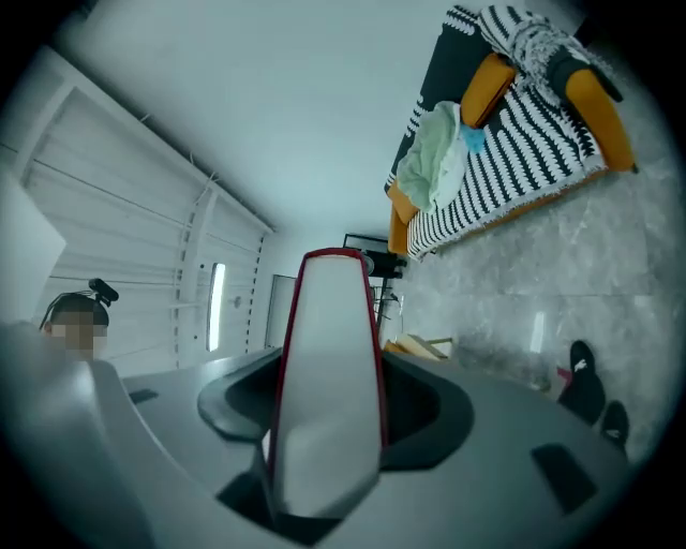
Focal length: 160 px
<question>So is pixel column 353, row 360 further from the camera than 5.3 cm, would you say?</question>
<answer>yes</answer>
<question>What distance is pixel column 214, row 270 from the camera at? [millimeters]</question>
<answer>approx. 1739 mm</answer>
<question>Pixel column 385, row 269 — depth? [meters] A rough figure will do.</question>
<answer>approx. 2.52 m</answer>
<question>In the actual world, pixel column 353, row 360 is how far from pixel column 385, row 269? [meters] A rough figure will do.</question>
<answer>approx. 2.58 m</answer>
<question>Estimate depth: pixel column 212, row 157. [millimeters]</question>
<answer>approx. 1221 mm</answer>
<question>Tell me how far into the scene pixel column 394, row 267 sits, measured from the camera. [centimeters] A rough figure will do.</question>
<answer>approx. 257 cm</answer>
